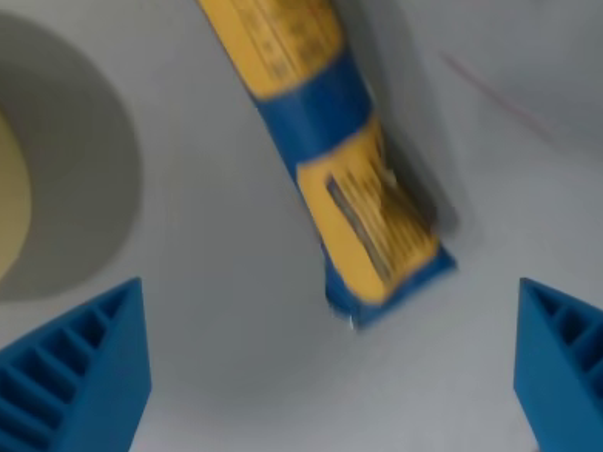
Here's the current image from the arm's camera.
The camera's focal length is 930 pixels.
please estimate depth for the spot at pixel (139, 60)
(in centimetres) Roughly 29.2 cm.
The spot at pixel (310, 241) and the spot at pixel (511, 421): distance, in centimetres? Roughly 10.0 cm.
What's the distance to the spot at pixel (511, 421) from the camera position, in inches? Roughly 13.0 in.
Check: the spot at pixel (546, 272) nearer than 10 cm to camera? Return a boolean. False
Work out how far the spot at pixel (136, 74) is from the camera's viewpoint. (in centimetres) Roughly 29.3 cm.
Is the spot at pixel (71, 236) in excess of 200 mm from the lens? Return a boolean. True
